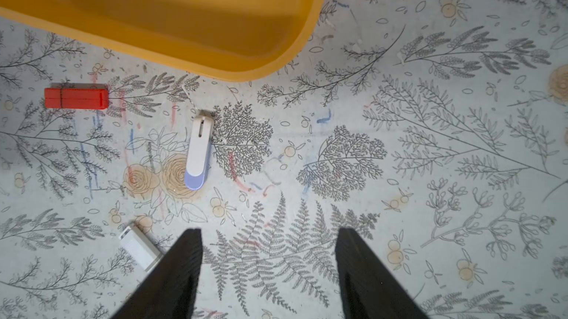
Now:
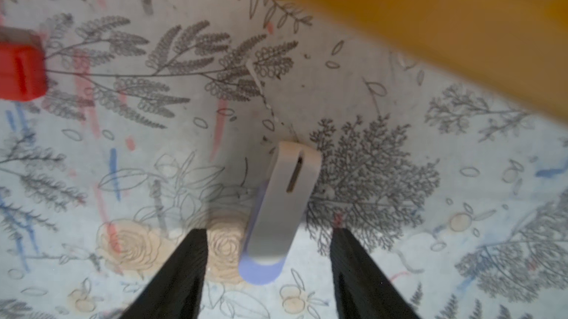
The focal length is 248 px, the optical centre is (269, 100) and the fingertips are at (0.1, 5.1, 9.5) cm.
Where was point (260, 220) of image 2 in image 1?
[189, 152]
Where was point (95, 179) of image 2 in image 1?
[124, 144]
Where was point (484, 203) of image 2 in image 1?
[298, 140]
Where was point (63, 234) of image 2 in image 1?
[109, 175]
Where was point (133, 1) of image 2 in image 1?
[140, 69]
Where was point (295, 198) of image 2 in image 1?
[202, 140]
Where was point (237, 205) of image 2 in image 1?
[184, 151]
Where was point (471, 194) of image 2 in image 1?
[290, 135]
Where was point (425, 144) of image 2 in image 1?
[261, 112]
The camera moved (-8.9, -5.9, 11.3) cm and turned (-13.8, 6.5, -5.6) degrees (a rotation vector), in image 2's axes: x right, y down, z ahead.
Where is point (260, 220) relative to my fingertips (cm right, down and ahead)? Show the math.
Match in image 1: (189, 152)
Lens distortion: small
Without the rotation = (189, 152) rotated by (13.8, -6.5, 5.6) degrees = (156, 83)
Disparity in y = 83 - 220 = -137 px
Pixels from centre = 83 - 100 = -17 px
Depth = (focal length · move down - pixels from centre · move ahead) / disparity = (248 · (-5.9) - (-17) · 11.3) / (-137) = (-1463.2 - (-192.1)) / (-137) = -1271.1 / (-137) = 9.3 cm
Right of the camera ≈ -0.3 cm
Down from the camera ≈ 4.2 cm
Offset = (right, down, depth) - fingertips = (-0.3, 4.2, 9.3) - (0.1, 5.1, 9.5) = (-0.4, -0.9, -0.2) cm
Between the fingers? yes
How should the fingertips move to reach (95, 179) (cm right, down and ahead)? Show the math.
Match in image 1: (124, 144)
Lens distortion: small
Without the rotation = (124, 144) rotated by (13.8, -6.5, 5.6) degrees = (84, 68)
Disparity in y = 68 - 179 = -111 px
Pixels from centre = 68 - 100 = -32 px
Depth = (focal length · move down - pixels from centre · move ahead) / disparity = (248 · (-5.9) - (-32) · 11.3) / (-111) = (-1463.2 - (-361.6)) / (-111) = -1101.6 / (-111) = 9.9 cm
Right of the camera ≈ -7.0 cm
Down from the camera ≈ 2.9 cm
Offset = (right, down, depth) - fingertips = (-7.0, 2.9, 9.9) - (0.1, 5.1, 9.5) = (-7.1, -2.2, 0.4) cm
Between the fingers? no
